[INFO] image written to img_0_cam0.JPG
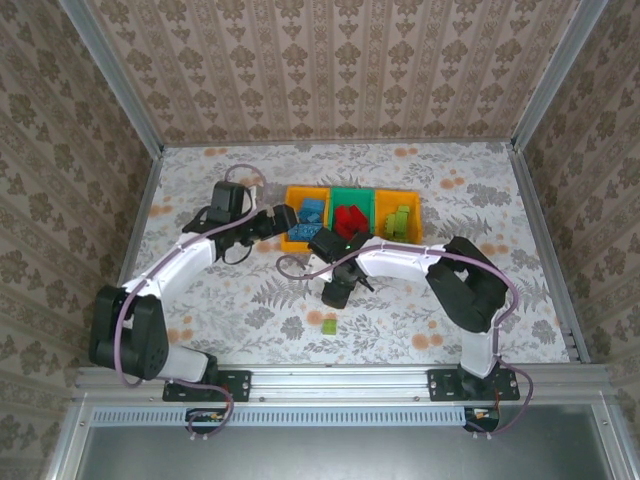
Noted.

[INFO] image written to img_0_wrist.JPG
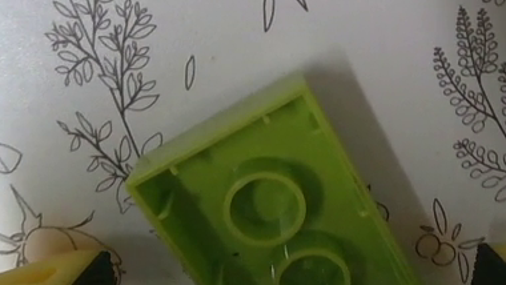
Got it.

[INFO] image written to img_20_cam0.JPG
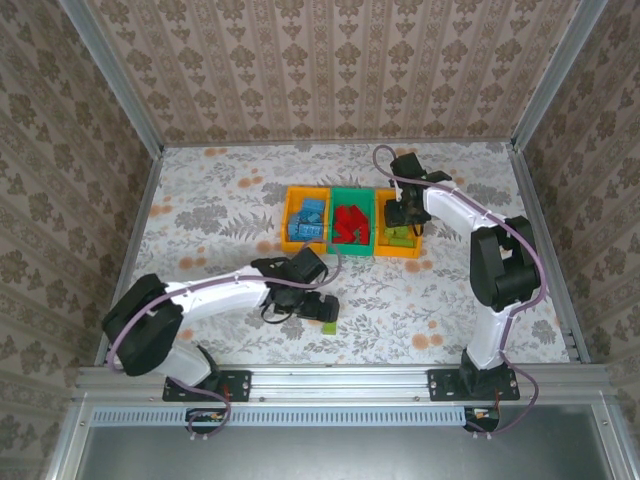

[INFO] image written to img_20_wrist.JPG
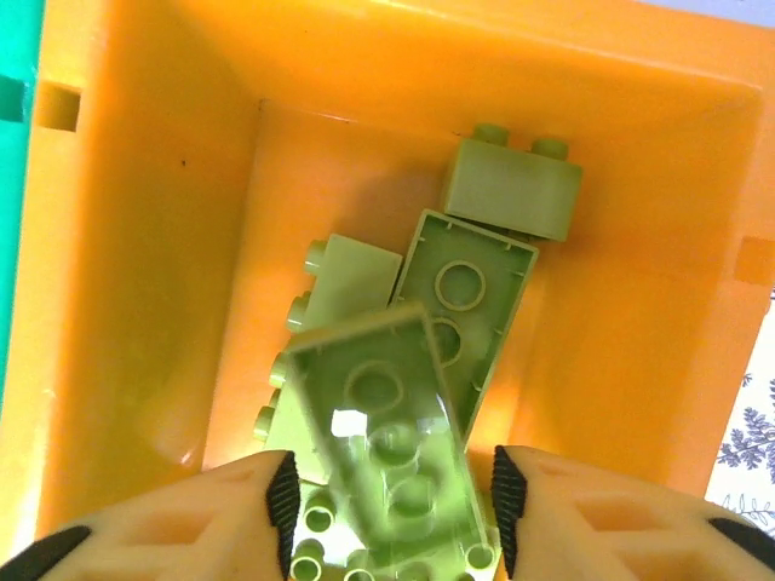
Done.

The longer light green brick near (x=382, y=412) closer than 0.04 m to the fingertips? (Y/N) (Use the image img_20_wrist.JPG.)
Y
